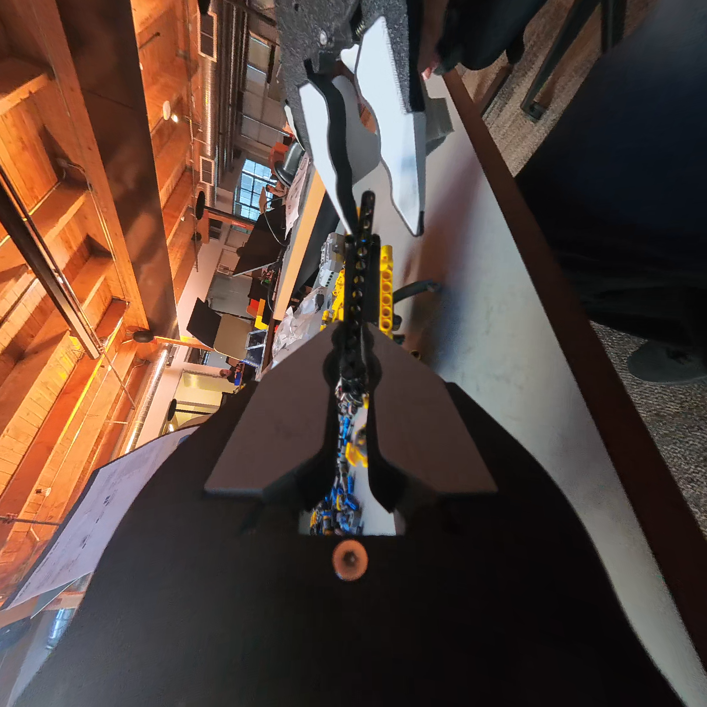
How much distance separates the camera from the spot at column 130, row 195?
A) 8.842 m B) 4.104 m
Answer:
B
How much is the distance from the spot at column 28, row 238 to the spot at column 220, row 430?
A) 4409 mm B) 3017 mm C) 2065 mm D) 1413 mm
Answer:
A
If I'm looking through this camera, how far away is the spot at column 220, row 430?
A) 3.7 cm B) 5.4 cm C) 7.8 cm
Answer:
C
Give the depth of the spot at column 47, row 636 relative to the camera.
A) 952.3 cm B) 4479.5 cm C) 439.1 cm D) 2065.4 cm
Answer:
C
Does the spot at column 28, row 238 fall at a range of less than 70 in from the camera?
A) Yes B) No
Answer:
B
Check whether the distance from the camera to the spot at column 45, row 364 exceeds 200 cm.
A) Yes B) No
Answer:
A
